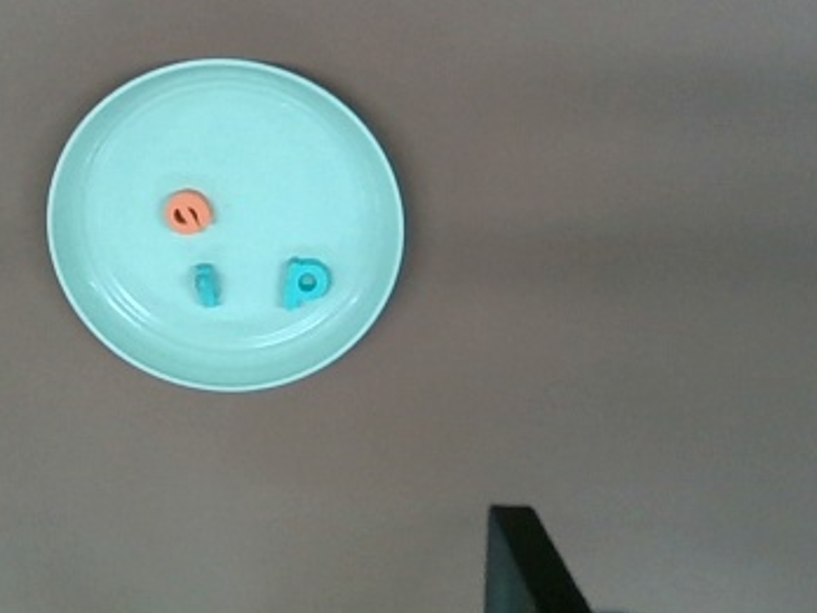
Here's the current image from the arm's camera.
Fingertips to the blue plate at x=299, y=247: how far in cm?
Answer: The gap is 36.7 cm.
